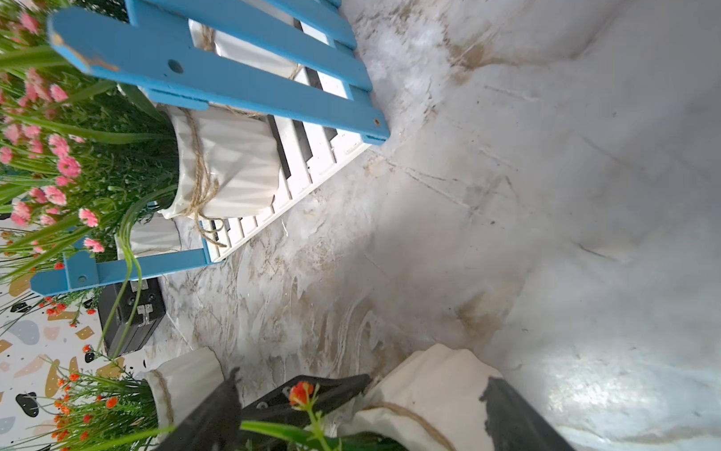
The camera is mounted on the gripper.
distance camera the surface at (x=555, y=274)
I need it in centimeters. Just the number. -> 15.8
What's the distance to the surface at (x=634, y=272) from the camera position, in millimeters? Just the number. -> 137
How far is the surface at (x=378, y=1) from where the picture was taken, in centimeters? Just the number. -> 21.4
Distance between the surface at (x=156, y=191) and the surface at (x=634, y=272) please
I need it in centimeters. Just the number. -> 28.0
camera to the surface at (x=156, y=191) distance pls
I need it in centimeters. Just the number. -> 20.8
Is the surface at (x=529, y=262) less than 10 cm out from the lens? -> No.
